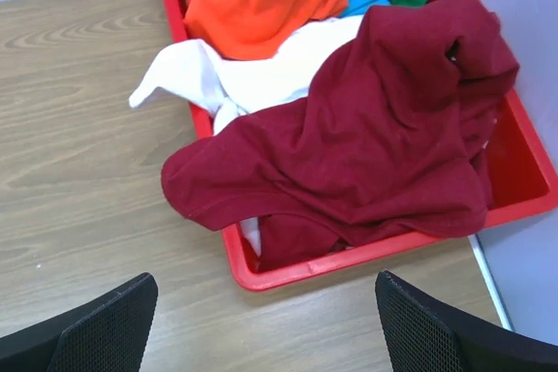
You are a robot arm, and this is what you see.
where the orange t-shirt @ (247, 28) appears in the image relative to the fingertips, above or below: Above
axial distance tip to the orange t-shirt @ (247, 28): 0.316 m
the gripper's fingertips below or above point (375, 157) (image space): Below
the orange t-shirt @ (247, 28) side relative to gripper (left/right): Left
